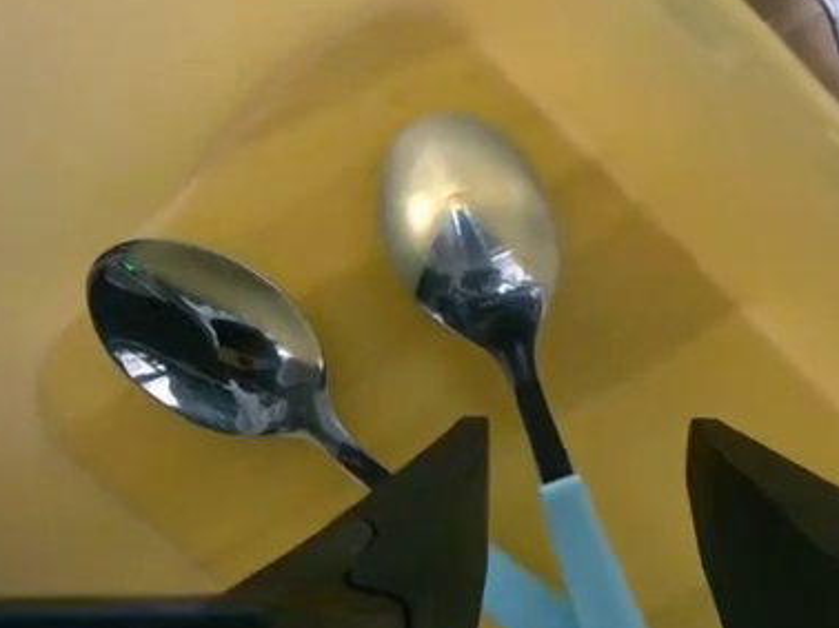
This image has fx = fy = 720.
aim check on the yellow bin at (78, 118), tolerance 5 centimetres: no
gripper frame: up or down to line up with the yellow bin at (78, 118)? up
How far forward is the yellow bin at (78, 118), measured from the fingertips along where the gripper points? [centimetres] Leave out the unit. 3.7
